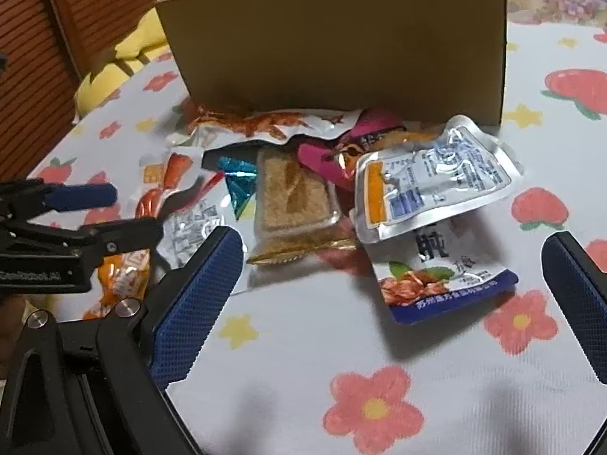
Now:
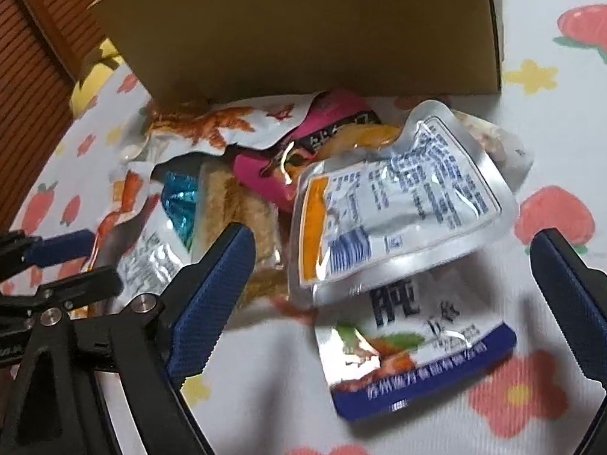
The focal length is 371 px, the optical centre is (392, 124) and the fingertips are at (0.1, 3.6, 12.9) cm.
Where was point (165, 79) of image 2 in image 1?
[209, 82]
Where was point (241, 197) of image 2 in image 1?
[301, 177]
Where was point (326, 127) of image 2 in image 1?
[373, 133]
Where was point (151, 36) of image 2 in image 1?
[204, 45]
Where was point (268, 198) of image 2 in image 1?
[326, 178]
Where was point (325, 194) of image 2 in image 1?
[382, 171]
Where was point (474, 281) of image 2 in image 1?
[485, 243]
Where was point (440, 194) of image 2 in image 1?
[471, 170]
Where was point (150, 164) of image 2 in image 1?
[199, 149]
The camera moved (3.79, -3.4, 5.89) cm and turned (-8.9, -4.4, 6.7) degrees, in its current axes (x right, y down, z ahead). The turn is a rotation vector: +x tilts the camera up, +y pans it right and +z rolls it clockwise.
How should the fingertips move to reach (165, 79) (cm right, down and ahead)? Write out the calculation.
Match in image 1: (209, 82)
Lens distortion: too large to triangulate
Depth ~ 26.7 cm
Right of the camera ~ -19.1 cm
Down from the camera ~ -3.7 cm
From the fingertips = (right, down, depth) - fingertips = (-19.1, -3.7, 26.7) - (0.1, 3.6, 12.9) = (-19.2, -7.3, 13.8) cm
Between the fingers? no
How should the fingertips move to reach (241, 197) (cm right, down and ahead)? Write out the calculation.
Match in image 1: (301, 177)
Lens distortion: too large to triangulate
Depth ~ 17.1 cm
Right of the camera ~ -7.5 cm
Down from the camera ~ 3.7 cm
From the fingertips = (right, down, depth) - fingertips = (-7.5, 3.7, 17.1) - (0.1, 3.6, 12.9) = (-7.6, 0.1, 4.2) cm
Between the fingers? no
